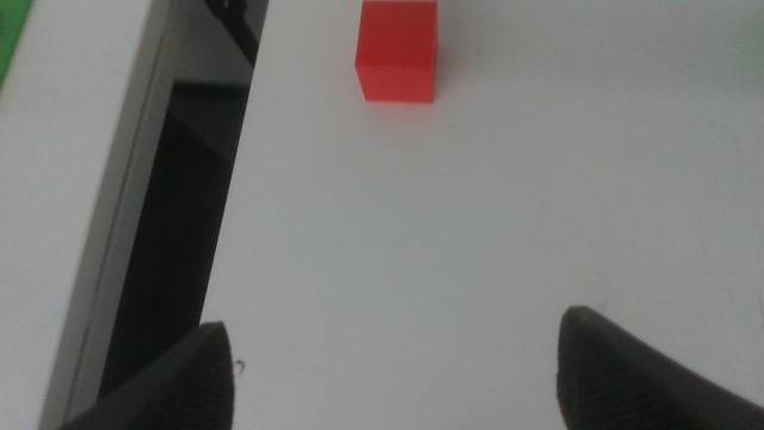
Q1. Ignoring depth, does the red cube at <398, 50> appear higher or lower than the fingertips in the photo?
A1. The red cube at <398, 50> is higher in the photo.

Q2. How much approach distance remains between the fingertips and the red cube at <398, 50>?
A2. Around 26 cm to go.

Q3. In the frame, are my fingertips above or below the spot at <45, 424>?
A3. In the frame, the fingertips are above the spot at <45, 424>.

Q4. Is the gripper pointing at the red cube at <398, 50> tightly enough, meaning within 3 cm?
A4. No.

